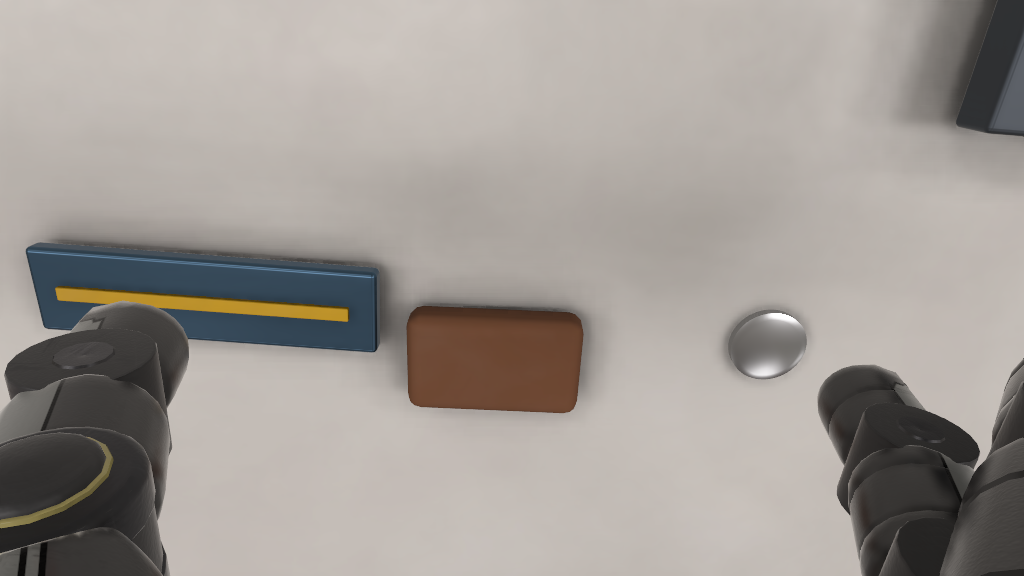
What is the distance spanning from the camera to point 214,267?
1.098 ft

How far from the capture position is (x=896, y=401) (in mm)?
140

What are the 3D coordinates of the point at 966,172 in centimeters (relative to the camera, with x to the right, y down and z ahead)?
(24.1, -6.1, 32.8)

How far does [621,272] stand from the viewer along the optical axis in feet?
1.16

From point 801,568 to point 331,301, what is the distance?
0.37 m

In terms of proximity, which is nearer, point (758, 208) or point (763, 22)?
point (763, 22)

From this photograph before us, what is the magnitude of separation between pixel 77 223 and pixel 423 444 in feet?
0.78

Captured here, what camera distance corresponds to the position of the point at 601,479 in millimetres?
409

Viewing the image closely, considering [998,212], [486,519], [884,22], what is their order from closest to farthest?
[884,22]
[998,212]
[486,519]

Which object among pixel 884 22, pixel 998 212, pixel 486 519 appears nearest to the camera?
pixel 884 22

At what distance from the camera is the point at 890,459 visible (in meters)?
0.12

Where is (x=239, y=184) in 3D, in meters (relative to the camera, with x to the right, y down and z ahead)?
(-0.148, -0.056, 0.335)

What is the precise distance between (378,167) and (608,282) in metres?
0.14

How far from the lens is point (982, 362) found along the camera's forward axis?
1.221 feet

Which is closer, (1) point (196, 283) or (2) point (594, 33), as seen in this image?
(2) point (594, 33)

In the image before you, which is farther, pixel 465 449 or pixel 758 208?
pixel 465 449

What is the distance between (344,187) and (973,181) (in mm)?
337

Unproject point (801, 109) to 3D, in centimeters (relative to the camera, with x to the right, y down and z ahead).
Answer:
(14.8, -9.2, 31.7)

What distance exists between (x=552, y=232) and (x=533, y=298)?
41mm

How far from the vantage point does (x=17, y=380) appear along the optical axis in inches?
4.54

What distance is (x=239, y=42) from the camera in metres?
0.31

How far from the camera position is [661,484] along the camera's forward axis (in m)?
0.41

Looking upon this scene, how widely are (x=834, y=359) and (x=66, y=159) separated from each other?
449mm
